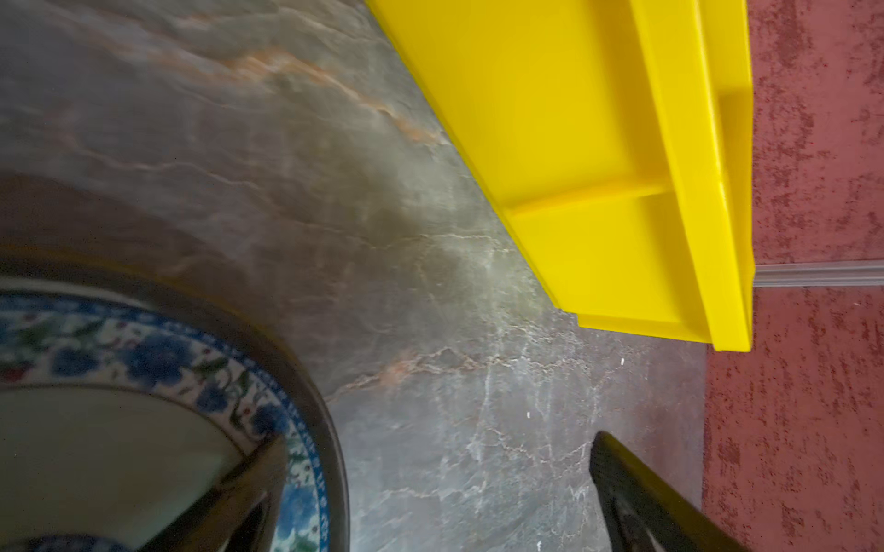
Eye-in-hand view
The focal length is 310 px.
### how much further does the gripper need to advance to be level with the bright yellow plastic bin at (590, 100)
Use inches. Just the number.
2.2

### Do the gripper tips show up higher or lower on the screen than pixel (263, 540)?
Higher.

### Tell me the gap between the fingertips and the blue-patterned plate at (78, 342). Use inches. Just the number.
3.6

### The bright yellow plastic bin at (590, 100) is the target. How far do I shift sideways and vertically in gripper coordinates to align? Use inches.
2.1 right; 3.5 up

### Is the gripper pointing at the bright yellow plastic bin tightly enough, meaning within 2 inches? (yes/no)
No.

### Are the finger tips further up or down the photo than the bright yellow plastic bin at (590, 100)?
Down.

